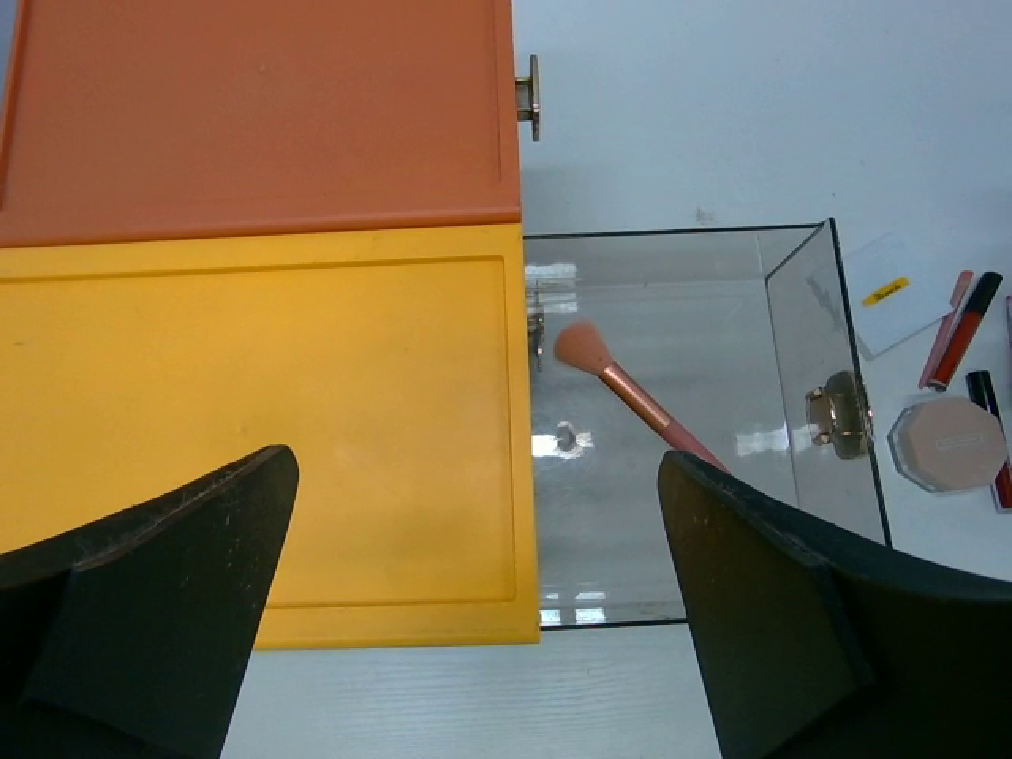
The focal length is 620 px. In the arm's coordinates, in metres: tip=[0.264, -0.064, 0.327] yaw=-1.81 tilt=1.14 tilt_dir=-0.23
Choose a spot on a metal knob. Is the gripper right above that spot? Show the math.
Metal knob: pixel (528, 86)
Where the gripper would land: (489, 491)
Gap right in the image ~ 0.016 m
Gap up in the image ~ 0.182 m
Image right, in the arm's axes = (cos(yaw), sin(yaw)) = (cos(-1.81), sin(-1.81)) = (-0.237, -0.972)
Image up, in the arm's axes = (-sin(yaw), cos(yaw)) = (0.972, -0.237)
Move = gap right * image right + gap up * image up = 0.016 * (-0.237, -0.972) + 0.182 * (0.972, -0.237) = (0.173, -0.059) m
Target = tip + move = (0.264, -0.064) + (0.173, -0.059) = (0.437, -0.123) m
Length of the move = sqrt(0.173**2 + (-0.059)**2) = 0.183 m
Lined up (within 0.02 m)? 0.183 >= 0.02, so no
